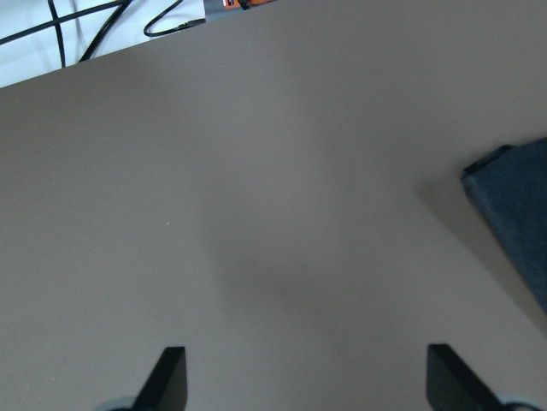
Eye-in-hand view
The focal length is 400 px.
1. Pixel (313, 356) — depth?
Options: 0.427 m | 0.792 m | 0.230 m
0.230 m
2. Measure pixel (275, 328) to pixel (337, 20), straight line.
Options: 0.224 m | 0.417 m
0.224 m
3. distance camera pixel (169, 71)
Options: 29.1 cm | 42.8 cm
29.1 cm
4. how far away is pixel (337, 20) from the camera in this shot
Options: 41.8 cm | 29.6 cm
29.6 cm
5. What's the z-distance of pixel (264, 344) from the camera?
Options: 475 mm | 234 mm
234 mm
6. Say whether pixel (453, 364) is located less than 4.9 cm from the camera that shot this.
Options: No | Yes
No
